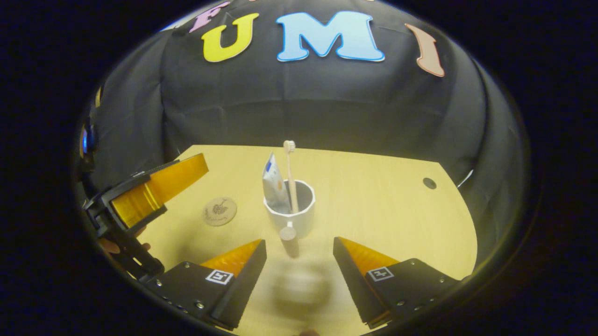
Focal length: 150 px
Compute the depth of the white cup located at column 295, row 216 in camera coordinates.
Estimated at 19.5 centimetres.
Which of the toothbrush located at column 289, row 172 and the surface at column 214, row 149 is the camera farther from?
The surface at column 214, row 149 lies farther out.
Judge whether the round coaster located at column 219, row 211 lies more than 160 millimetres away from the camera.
Yes
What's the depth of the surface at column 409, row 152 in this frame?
Depth: 45.9 centimetres.
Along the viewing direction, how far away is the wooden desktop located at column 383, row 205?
The wooden desktop located at column 383, row 205 sits about 30.9 centimetres away.
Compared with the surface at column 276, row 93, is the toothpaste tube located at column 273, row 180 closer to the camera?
Yes
